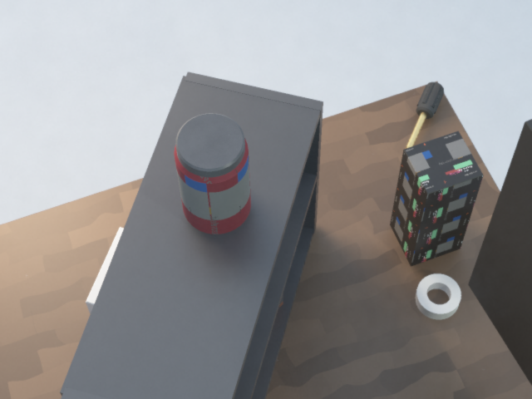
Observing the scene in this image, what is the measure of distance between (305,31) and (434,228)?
125.9 cm

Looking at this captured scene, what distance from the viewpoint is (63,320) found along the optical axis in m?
1.431

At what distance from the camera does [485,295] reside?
1.284 m

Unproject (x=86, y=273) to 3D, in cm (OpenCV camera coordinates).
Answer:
(-24.3, 10.1, 146.5)

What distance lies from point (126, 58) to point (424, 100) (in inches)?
44.30

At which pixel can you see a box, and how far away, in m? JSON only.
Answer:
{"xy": [435, 197], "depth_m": 1.308}

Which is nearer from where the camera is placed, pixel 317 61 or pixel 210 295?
pixel 210 295

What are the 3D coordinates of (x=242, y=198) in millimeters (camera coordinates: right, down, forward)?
(-24, -1, 1109)

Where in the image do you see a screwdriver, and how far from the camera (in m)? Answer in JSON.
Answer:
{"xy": [426, 107], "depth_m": 1.560}

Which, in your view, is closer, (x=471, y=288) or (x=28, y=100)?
(x=471, y=288)

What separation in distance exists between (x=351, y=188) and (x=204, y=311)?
0.474 metres

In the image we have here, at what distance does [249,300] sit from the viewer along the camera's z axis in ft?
3.658

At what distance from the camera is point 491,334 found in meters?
1.413

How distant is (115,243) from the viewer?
1.438 m

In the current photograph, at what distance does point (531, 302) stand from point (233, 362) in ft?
1.096

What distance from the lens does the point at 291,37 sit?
8.366 feet

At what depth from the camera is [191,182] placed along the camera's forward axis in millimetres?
1064

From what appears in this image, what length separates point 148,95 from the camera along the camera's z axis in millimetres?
2473

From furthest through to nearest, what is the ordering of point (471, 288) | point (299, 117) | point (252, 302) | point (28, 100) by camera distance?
point (28, 100), point (471, 288), point (299, 117), point (252, 302)
